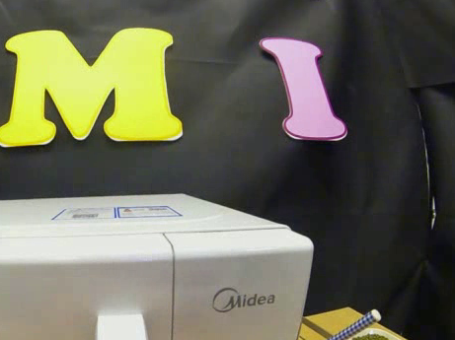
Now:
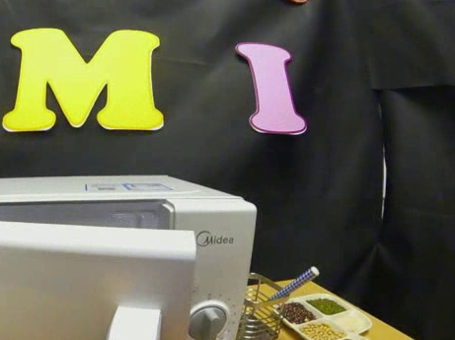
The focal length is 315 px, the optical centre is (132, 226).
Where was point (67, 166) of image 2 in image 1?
[71, 184]
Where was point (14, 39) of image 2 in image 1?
[9, 44]
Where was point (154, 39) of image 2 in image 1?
[166, 37]
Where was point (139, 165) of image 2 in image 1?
[156, 181]
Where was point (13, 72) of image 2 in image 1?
[8, 80]
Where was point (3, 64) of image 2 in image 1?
out of view
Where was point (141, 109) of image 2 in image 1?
[155, 117]
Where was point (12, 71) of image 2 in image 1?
[7, 79]
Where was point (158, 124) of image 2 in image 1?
[176, 133]
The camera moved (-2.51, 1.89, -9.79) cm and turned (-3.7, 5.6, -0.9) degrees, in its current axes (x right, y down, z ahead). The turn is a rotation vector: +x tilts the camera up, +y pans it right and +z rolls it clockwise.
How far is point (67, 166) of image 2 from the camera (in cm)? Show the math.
Match in image 1: (71, 184)
Lens distortion: too large to triangulate
Depth by eye ~ 63.1 cm
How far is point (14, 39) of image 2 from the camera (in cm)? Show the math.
Match in image 1: (9, 44)
Lens distortion: too large to triangulate
Depth by eye ~ 54.2 cm
